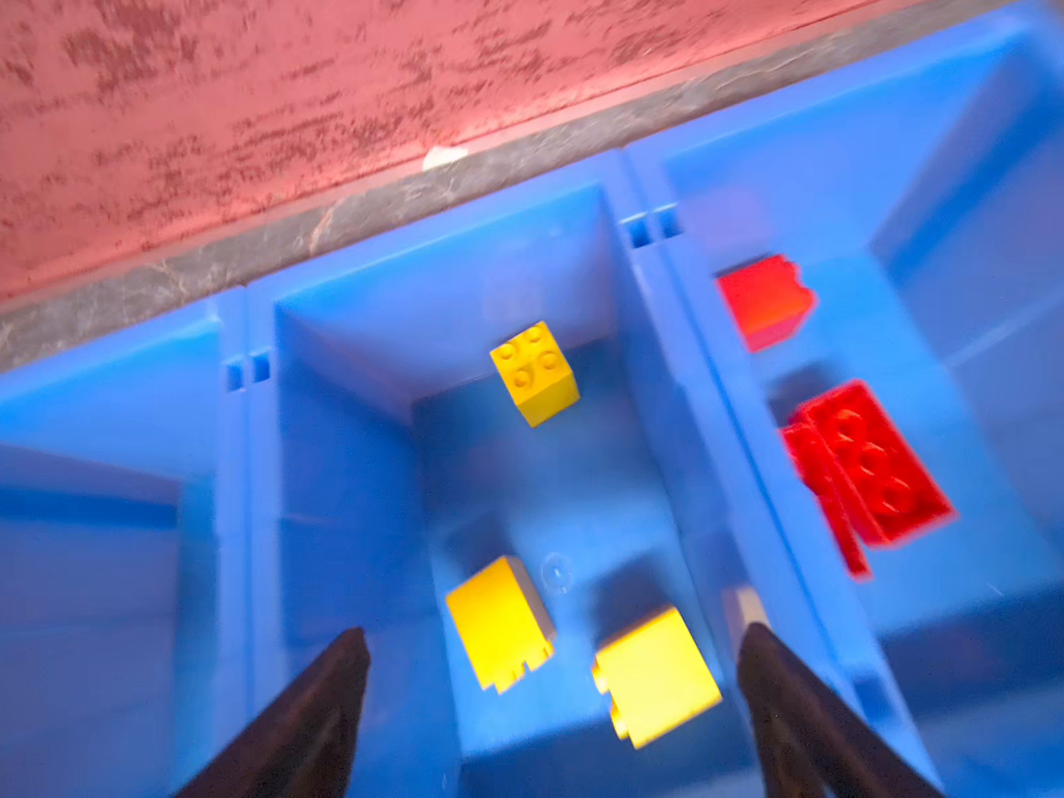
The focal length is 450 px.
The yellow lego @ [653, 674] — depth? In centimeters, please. 17.8 centimeters.
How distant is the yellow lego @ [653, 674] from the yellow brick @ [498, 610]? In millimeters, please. 68 millimeters.
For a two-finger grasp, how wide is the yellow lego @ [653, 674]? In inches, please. 1.5 inches.
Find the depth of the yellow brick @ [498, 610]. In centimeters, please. 19.6 centimeters.
